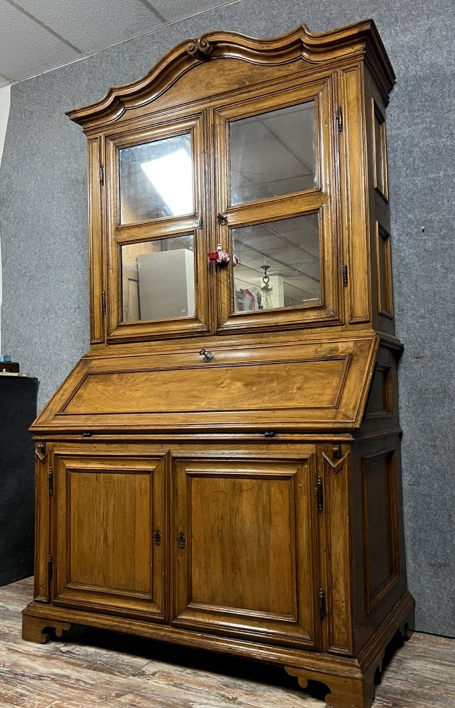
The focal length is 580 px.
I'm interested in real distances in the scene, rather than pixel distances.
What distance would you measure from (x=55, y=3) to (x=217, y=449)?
7.03 feet

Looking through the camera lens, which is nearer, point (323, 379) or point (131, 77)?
point (323, 379)

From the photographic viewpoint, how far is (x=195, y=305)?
207 centimetres

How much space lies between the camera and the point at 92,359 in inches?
87.6

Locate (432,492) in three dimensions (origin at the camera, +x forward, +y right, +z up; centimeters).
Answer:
(201, 71, -48)

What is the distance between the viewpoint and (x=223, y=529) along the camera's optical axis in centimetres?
167

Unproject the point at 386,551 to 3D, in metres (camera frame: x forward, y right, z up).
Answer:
(1.83, 0.50, -0.62)

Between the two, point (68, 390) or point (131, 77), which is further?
point (131, 77)

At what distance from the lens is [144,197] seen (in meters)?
2.21

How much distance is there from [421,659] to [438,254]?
1.31 m

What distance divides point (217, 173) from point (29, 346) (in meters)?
1.46

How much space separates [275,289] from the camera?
194cm

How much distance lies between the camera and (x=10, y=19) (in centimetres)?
266

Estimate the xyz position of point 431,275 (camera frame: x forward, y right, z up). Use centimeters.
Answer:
(206, 72, 28)

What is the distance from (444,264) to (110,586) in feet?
5.08

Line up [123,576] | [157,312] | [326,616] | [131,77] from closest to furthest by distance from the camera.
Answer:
1. [326,616]
2. [123,576]
3. [157,312]
4. [131,77]

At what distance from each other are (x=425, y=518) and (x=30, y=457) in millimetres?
1780

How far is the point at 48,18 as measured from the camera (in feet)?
8.76

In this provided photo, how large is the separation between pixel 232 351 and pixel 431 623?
114 cm

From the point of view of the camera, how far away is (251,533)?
1.64m

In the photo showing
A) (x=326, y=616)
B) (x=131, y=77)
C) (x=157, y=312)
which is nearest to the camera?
(x=326, y=616)

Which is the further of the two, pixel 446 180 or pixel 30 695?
pixel 446 180

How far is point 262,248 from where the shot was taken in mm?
1975
